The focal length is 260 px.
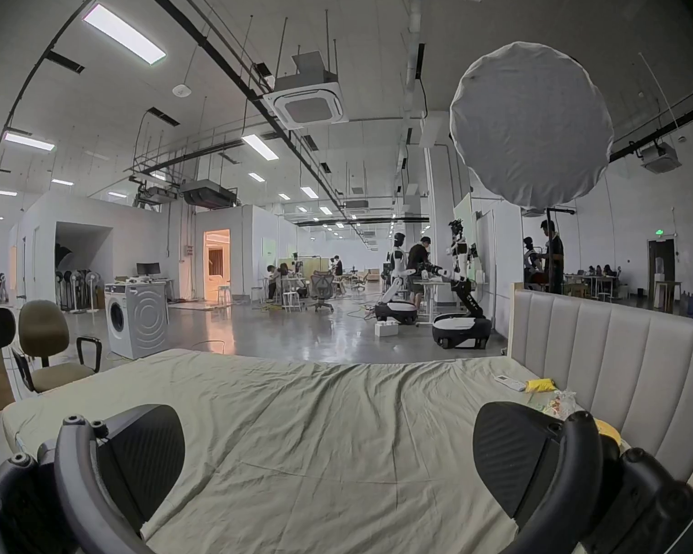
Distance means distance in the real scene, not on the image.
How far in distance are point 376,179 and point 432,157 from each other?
2.421 meters

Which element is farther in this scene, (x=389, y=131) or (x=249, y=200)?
(x=249, y=200)

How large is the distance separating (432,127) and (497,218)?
212.7 centimetres

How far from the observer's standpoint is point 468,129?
1.032 meters

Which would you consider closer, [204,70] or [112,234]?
[204,70]

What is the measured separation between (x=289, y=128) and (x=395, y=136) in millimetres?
4504

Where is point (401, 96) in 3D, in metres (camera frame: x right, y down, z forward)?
(1.421, -4.397, 5.236)

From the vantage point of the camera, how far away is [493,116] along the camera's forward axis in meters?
0.924

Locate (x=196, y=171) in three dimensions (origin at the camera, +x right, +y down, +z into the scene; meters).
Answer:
(-4.674, -3.376, 6.765)

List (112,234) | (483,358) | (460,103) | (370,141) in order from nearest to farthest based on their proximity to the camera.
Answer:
(460,103), (483,358), (112,234), (370,141)

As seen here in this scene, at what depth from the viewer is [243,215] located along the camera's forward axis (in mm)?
7298

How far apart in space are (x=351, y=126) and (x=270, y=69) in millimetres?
2921

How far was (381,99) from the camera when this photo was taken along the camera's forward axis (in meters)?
5.408

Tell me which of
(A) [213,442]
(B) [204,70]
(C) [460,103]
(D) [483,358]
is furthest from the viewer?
(B) [204,70]

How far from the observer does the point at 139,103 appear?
12.859 ft

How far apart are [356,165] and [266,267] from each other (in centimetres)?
445.5

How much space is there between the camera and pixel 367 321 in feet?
15.536

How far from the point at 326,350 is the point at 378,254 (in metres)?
4.764

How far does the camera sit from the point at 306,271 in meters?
7.270

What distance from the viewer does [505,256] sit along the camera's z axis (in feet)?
9.498

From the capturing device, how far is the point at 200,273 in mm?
7269

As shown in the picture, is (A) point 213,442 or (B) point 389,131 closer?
(A) point 213,442

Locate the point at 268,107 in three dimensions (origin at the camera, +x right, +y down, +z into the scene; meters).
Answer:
(-1.409, -3.203, 4.021)
